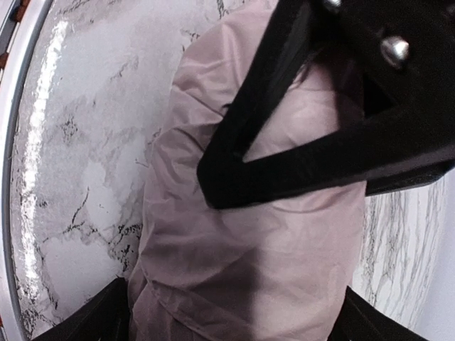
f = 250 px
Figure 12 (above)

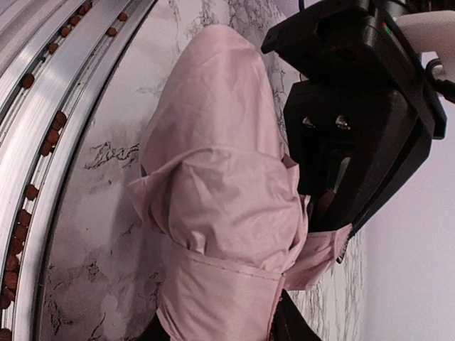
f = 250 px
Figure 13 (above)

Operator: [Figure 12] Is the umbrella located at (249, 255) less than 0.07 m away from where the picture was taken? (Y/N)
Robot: Y.
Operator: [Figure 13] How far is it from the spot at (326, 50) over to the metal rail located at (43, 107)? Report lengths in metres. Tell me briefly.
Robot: Roughly 0.135 m.
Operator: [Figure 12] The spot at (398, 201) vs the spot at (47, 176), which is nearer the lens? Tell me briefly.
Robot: That would be the spot at (47, 176).
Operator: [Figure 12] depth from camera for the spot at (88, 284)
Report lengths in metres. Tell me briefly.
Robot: 0.087 m.
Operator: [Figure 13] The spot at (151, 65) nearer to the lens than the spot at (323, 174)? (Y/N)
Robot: N.
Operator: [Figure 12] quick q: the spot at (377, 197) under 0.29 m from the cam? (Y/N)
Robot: Y.
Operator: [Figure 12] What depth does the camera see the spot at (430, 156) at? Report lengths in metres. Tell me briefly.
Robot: Its depth is about 0.036 m.
